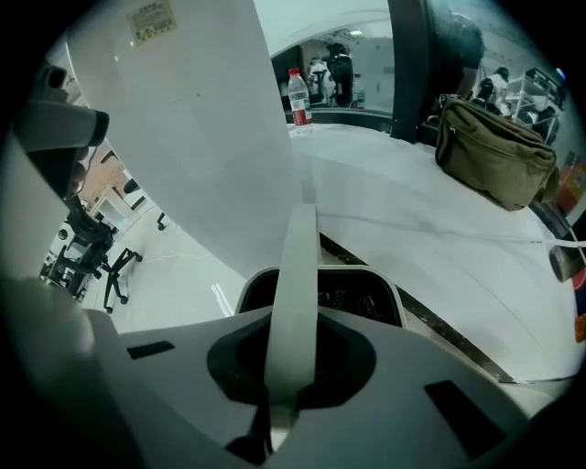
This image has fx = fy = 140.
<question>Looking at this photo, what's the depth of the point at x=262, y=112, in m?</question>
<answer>Roughly 0.186 metres.</answer>
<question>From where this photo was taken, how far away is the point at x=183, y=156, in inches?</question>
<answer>About 6.1 inches.</answer>
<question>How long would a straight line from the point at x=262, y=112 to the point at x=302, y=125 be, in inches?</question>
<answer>My estimate is 11.4 inches.</answer>
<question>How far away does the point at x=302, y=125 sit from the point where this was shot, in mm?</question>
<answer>Its depth is about 405 millimetres.</answer>
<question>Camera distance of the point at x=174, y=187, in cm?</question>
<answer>Roughly 17.4 centimetres from the viewpoint.</answer>
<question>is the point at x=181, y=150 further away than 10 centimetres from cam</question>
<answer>Yes.</answer>
